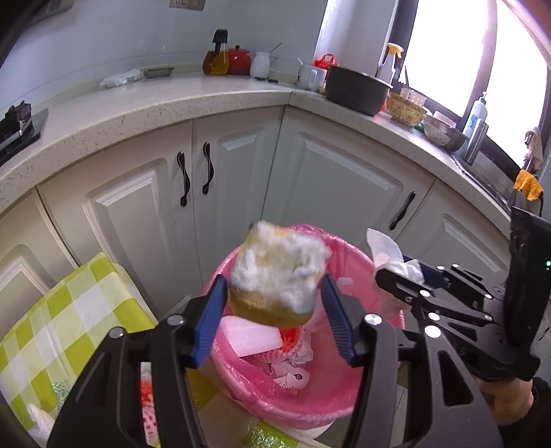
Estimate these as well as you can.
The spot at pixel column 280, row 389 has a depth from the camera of 24 centimetres.
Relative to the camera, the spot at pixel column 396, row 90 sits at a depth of 75 centimetres.
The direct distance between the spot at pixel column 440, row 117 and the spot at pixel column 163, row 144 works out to 107 centimetres.
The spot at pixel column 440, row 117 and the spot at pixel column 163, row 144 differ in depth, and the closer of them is the spot at pixel column 163, row 144.
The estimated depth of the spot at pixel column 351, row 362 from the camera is 6 centimetres.
